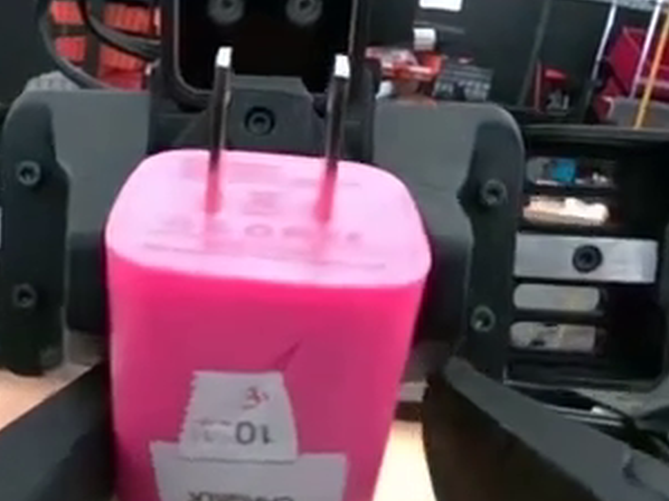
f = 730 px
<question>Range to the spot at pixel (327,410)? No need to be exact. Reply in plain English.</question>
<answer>That's 3 in.</answer>
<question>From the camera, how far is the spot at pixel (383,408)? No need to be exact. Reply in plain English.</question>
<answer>The spot at pixel (383,408) sits about 3 in away.</answer>
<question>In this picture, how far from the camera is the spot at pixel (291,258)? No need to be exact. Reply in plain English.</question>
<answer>Approximately 3 in.</answer>
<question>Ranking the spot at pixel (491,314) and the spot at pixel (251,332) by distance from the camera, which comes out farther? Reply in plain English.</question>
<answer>My answer is the spot at pixel (491,314).</answer>
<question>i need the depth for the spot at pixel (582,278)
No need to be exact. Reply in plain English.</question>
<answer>About 7 in.</answer>
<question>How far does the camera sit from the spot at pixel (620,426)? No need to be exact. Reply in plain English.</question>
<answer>Maybe 25 in.</answer>
